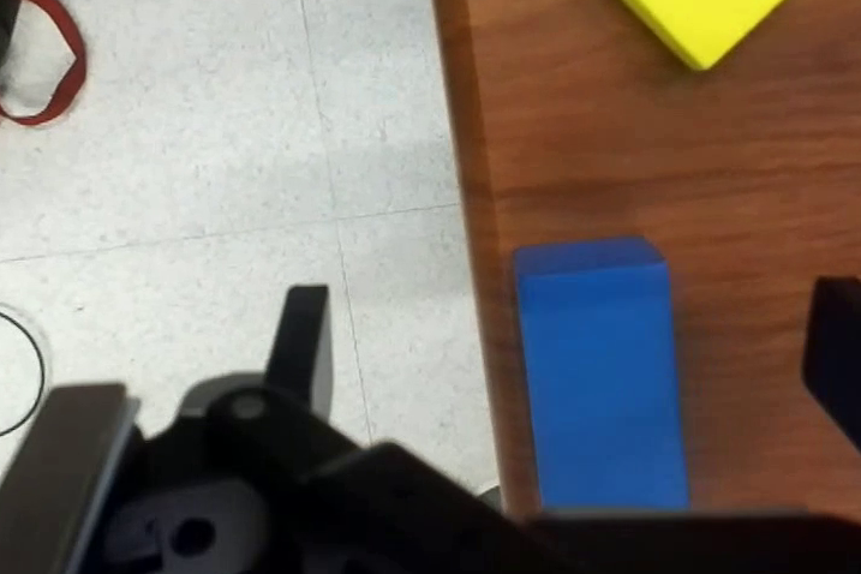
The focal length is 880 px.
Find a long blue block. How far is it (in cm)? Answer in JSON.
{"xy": [592, 285], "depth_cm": 15.7}
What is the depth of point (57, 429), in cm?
10.6
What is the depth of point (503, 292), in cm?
19.1
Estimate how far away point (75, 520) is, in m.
0.091
